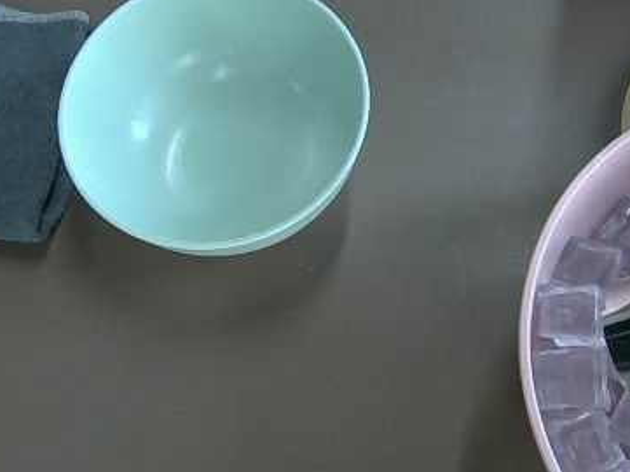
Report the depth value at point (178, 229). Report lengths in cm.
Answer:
36.3 cm.
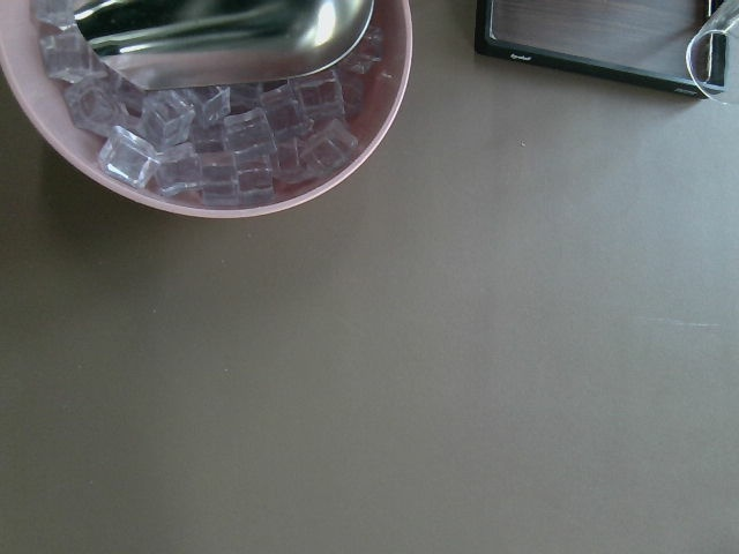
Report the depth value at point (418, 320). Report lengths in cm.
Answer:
37.2 cm.
